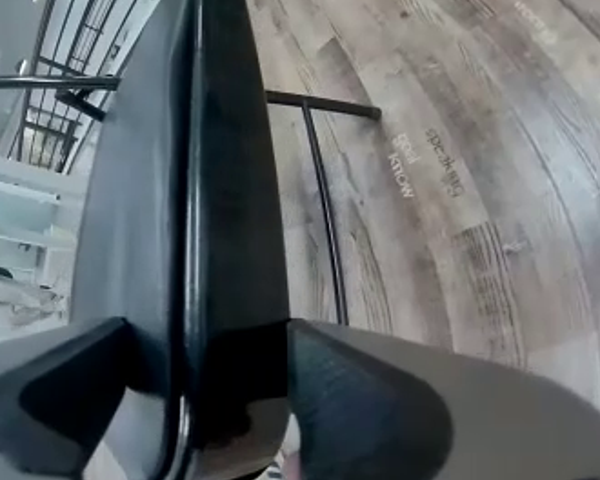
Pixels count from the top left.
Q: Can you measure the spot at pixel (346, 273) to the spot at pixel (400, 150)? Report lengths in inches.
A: About 9.4 inches, straight-line.
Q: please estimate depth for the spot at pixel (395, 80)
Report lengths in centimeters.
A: It's roughly 49.7 centimeters from the lens.
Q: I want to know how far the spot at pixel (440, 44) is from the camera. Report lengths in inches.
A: It's about 17.4 inches away.
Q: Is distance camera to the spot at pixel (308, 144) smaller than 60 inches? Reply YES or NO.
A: YES
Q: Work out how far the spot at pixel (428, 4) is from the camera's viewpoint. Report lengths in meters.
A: Somewhere near 0.450 meters.
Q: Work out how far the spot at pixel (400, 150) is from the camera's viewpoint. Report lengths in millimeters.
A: Depth: 488 millimeters.
